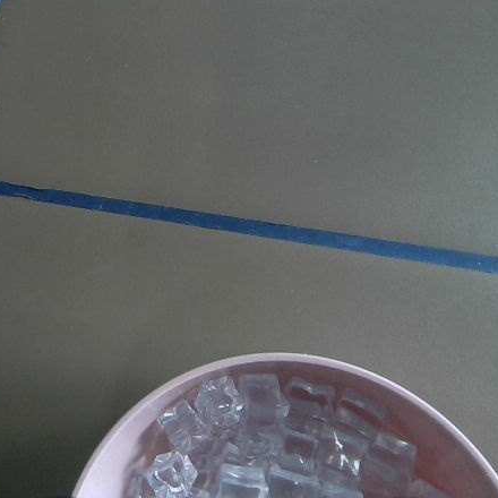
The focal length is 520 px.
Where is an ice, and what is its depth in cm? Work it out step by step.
Position in the image: (187, 432)
Opposite edges: (170, 408), (196, 448)
Apparent size = √((196 − 170)² + (448 − 408)²) = 48 px
Real size ≈ 2.5 cm
Distance from the camera = focal length × real size ÷ apparent size = 520 × 2.5 ÷ 48 = 27.1 cm
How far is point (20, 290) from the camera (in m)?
0.355
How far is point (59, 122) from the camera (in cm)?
37.1
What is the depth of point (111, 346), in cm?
34.0
